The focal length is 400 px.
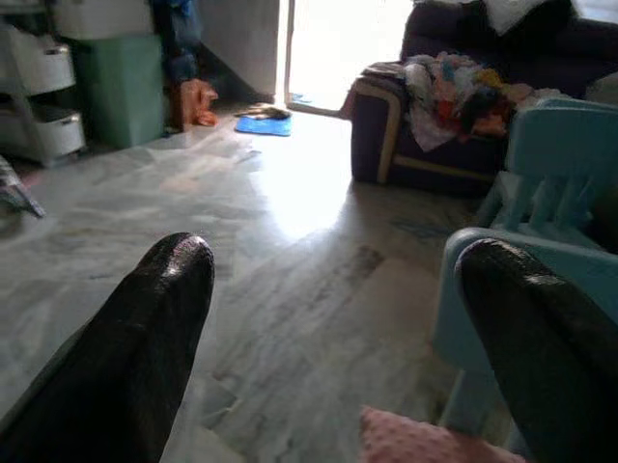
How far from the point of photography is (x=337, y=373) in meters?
1.015

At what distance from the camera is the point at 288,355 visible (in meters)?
1.049

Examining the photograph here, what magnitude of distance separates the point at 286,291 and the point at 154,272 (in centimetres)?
119.5

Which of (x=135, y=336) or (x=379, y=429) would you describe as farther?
(x=379, y=429)

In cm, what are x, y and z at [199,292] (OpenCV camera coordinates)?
(-2.6, 1.4, 9.1)

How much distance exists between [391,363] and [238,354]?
0.404 metres

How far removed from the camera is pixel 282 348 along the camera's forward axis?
41.98 inches

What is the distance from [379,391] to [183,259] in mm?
993

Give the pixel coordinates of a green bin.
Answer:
[122,91]

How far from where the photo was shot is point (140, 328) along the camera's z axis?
6.4 cm

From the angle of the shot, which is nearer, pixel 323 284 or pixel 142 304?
pixel 142 304

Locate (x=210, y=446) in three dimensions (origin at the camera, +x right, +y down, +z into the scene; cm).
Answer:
(-21.7, 45.7, 84.6)

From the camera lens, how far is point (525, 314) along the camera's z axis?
0.076 m

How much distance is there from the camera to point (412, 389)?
0.993 metres

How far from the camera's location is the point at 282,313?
3.855 feet

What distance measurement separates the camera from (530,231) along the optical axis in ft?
3.865

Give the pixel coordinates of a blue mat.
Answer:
(263, 123)

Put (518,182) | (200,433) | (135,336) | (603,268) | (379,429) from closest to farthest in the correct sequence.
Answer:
(135,336)
(603,268)
(379,429)
(200,433)
(518,182)

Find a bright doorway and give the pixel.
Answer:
(333,42)
